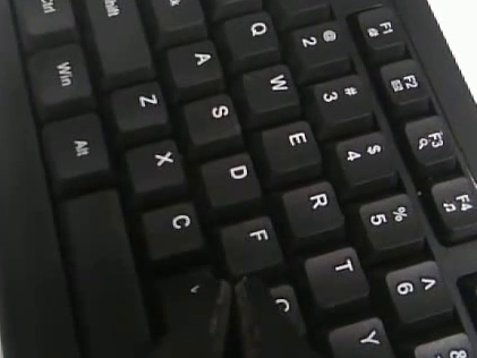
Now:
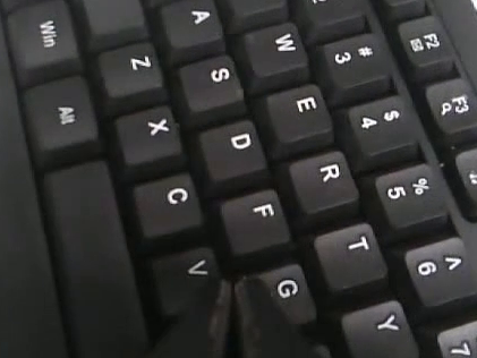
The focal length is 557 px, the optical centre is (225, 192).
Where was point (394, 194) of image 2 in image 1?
[376, 221]
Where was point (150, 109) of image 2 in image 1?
[156, 142]
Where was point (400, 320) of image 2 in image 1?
[380, 335]
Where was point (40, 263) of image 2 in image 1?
[56, 282]
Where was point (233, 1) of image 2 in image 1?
[232, 45]
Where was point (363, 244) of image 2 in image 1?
[348, 266]
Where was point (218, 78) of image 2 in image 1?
[218, 115]
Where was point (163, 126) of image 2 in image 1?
[168, 158]
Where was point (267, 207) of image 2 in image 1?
[262, 232]
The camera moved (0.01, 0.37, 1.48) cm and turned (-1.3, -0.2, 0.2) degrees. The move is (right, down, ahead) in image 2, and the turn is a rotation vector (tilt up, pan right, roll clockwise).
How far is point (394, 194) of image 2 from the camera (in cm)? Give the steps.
Match in image 1: (376, 221)
Lens distortion: small
With the camera's turn undone = (376, 221) rotated by (1.3, 0.2, -0.2) degrees = (378, 208)
Disparity in x = 378 - 394 = -16 px
Pixels from centre = 378 - 225 = 153 px
Depth = (focal length * move right - pixels from centre * move ahead) / disparity = (557 * 0.01 - 153 * 1.48) / (-16) = (5.57 - 226.44) / (-16) = -220.87 / (-16) = 13.8 cm
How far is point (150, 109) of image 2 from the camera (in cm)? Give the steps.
Match in image 1: (156, 142)
Lens distortion: small
With the camera's turn undone = (156, 142) rotated by (1.3, 0.2, -0.2) degrees = (158, 129)
Disparity in y = 129 - 109 = 20 px
Pixels from centre = 129 - 192 = -63 px
Depth = (focal length * move down - pixels from centre * move ahead) / disparity = (557 * 0.37 - (-63) * 1.48) / 20 = (206.09 - (-93.24)) / 20 = 299.33 / 20 = 15.0 cm
